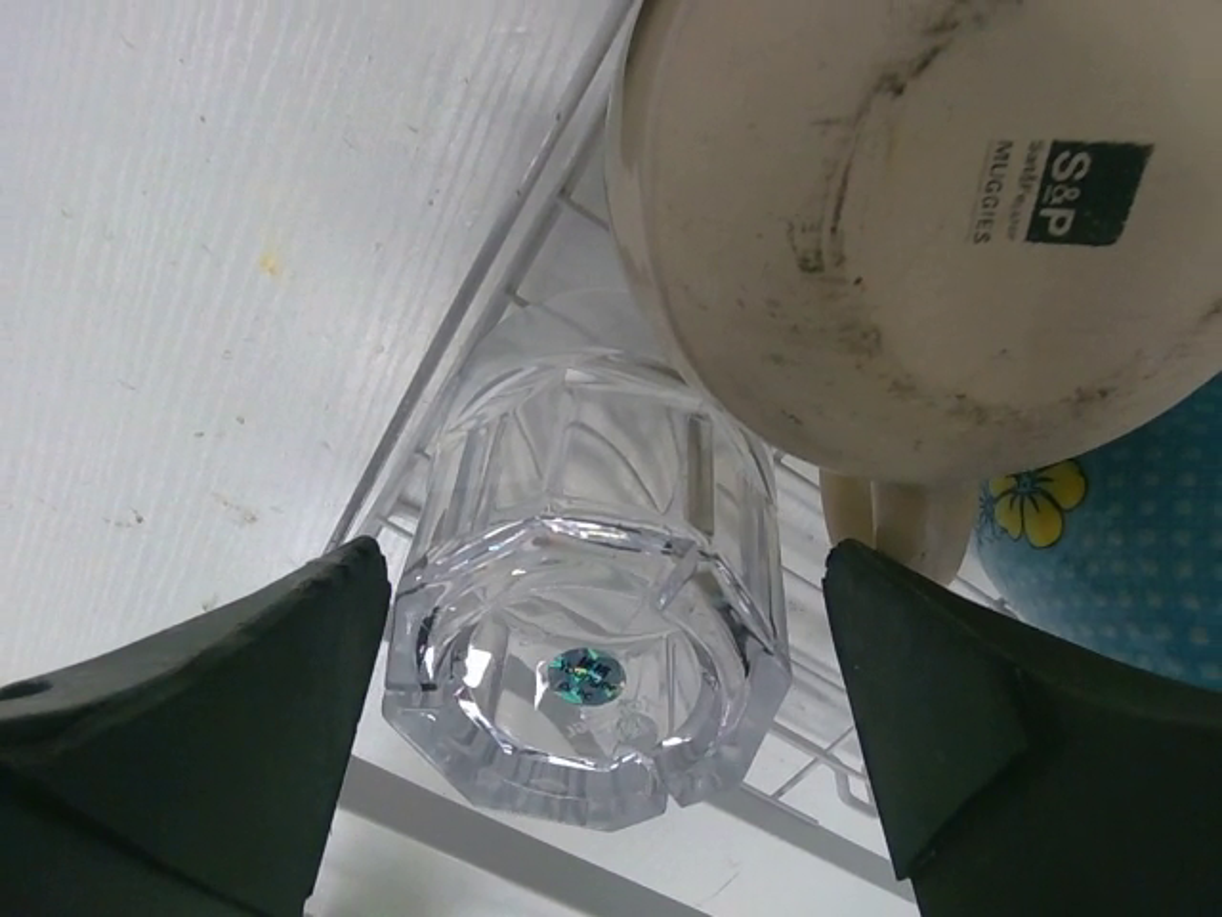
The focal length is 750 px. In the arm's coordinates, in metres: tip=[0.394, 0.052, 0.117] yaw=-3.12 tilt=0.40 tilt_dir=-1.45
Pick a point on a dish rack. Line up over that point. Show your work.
Dish rack: at (548, 247)
Where the gripper would land: (606, 551)
Error right in the image ≈ -0.022 m
Error up in the image ≈ 0.040 m
Image right, in the arm's axes = (cos(yaw), sin(yaw)) = (cos(-3.12), sin(-3.12)) = (-1.000, -0.022)
Image up, in the arm's axes = (-sin(yaw), cos(yaw)) = (0.022, -1.000)
Move = error right · image right + error up · image up = -0.022 · (-1.000, -0.022) + 0.040 · (0.022, -1.000) = (0.023, -0.040) m
New position = tip + move = (0.394, 0.052) + (0.023, -0.040) = (0.417, 0.012) m
Length of the move = √(0.023² + (-0.040)²) = 0.046 m
Already lined up (within 0.02 m)? 0.046 ≥ 0.02, so no
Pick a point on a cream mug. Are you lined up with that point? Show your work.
Cream mug: at (919, 228)
Where the gripper would land: (606, 551)
Error right in the image ≈ 0.037 m
Error up in the image ≈ 0.070 m
Image right, in the arm's axes = (cos(yaw), sin(yaw)) = (cos(-3.12), sin(-3.12)) = (-1.000, -0.022)
Image up, in the arm's axes = (-sin(yaw), cos(yaw)) = (0.022, -1.000)
Move = error right · image right + error up · image up = 0.037 · (-1.000, -0.022) + 0.070 · (0.022, -1.000) = (-0.035, -0.071) m
New position = tip + move = (0.394, 0.052) + (-0.035, -0.071) = (0.359, -0.019) m
Length of the move = √((-0.035)² + (-0.071)²) = 0.079 m
Lined up (within 0.02 m)? 0.079 ≥ 0.02, so no
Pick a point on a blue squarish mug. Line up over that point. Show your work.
Blue squarish mug: at (1100, 543)
Where the gripper would land: (606, 551)
Error right in the image ≈ 0.094 m
Error up in the image ≈ 0.006 m
Image right, in the arm's axes = (cos(yaw), sin(yaw)) = (cos(-3.12), sin(-3.12)) = (-1.000, -0.022)
Image up, in the arm's axes = (-sin(yaw), cos(yaw)) = (0.022, -1.000)
Move = error right · image right + error up · image up = 0.094 · (-1.000, -0.022) + 0.006 · (0.022, -1.000) = (-0.094, -0.008) m
New position = tip + move = (0.394, 0.052) + (-0.094, -0.008) = (0.300, 0.044) m
Length of the move = √((-0.094)² + (-0.008)²) = 0.094 m
Already lined up (within 0.02 m)? 0.094 ≥ 0.02, so no
